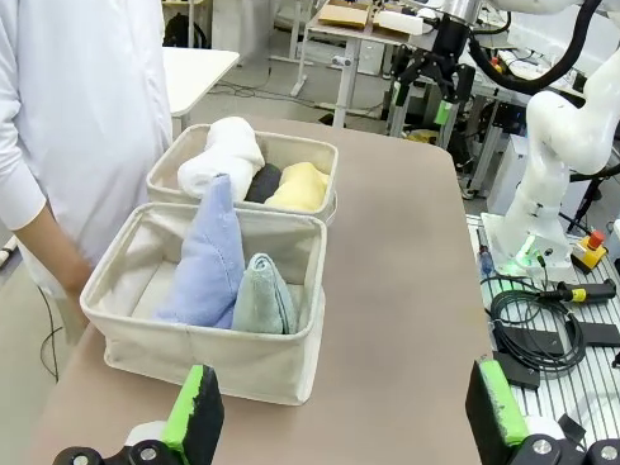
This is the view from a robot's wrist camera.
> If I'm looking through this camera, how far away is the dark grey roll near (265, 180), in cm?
80 cm.
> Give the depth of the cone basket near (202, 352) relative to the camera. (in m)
0.50 m.
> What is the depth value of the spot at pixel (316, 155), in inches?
33 in.
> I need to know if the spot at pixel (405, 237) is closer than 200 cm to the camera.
Yes.
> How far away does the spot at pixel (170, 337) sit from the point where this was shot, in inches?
19 in.
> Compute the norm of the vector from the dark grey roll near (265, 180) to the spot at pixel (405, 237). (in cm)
28 cm.
